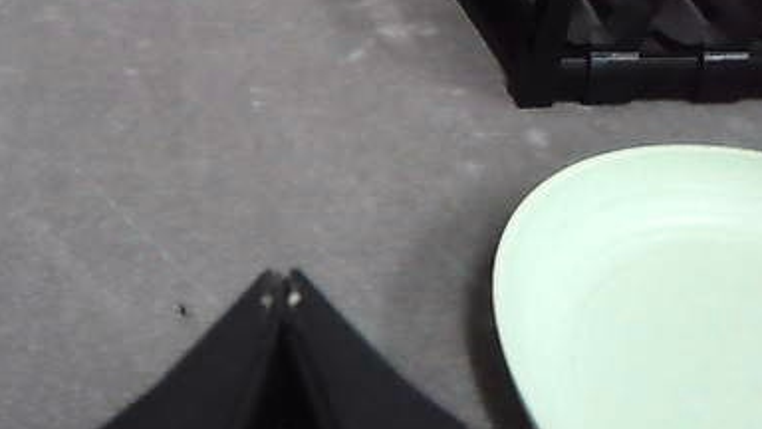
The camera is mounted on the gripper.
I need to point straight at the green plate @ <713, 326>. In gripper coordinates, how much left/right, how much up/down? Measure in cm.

Move 13.6 cm to the right and 9.2 cm down.

